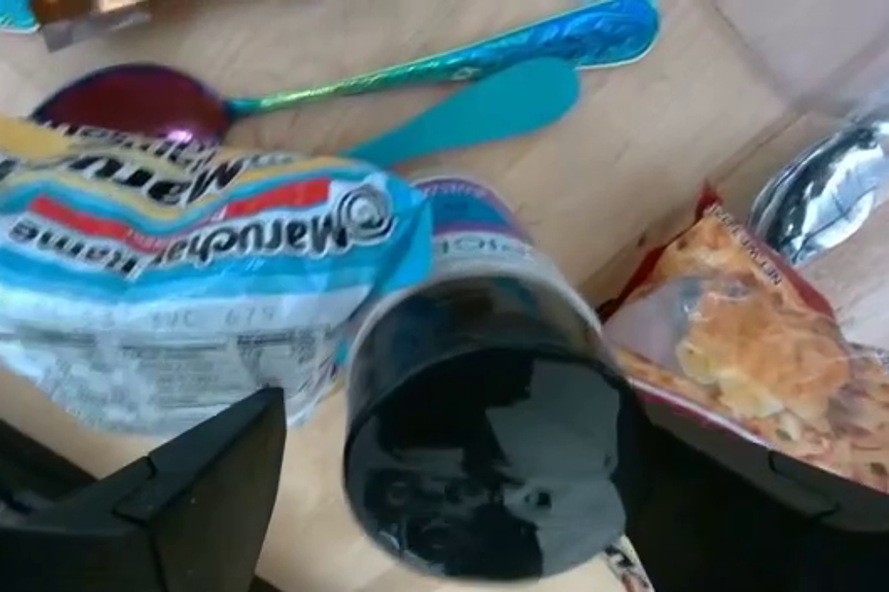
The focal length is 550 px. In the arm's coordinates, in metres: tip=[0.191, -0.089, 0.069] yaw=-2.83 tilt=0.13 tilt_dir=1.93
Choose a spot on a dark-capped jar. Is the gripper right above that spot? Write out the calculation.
Dark-capped jar: at (487, 426)
Going straight down, the gripper lands at: (431, 401)
Offset right in the picture ≈ 0.005 m
Offset up in the picture ≈ 0.018 m, after correcting for the viewing angle (in raw pixels, the point is below the landing spot)
Picture right, in the arm's axes = (cos(yaw), sin(yaw)) = (cos(-2.83), sin(-2.83)) = (-0.952, -0.307)
Picture up, in the arm's axes = (-sin(yaw), cos(yaw)) = (0.307, -0.952)
Move = offset right · picture right + offset up · picture up = 0.005 · (-0.952, -0.307) + 0.018 · (0.307, -0.952) = (0.001, -0.019) m
New position = tip + move = (0.191, -0.089) + (0.001, -0.019) = (0.192, -0.108) m
Length of the move = √(0.001² + (-0.019)²) = 0.019 m
Lined up (within 0.02 m)? 0.019 < 0.02, so yes
